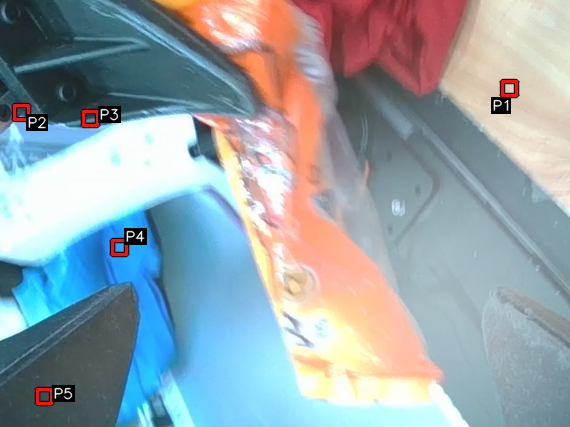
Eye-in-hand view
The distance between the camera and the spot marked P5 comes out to 0.10 m.
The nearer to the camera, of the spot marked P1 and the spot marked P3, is the spot marked P3.
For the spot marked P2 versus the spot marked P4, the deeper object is the spot marked P4.
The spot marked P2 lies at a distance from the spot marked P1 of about 0.31 m.
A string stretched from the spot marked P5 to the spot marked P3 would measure 0.12 m.
